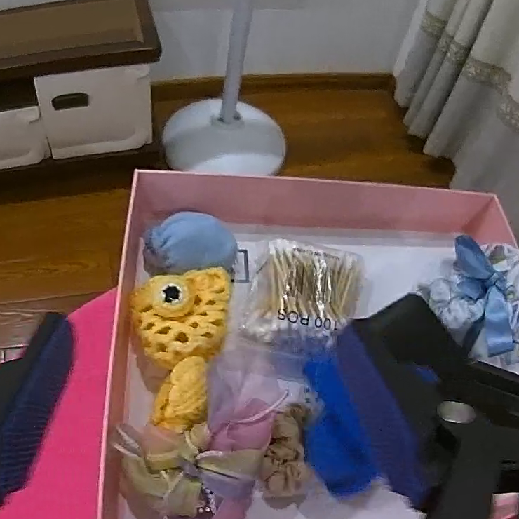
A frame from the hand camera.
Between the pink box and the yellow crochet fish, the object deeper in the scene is the pink box.
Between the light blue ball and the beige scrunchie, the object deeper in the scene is the light blue ball.
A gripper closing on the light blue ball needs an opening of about 3.7 centimeters.
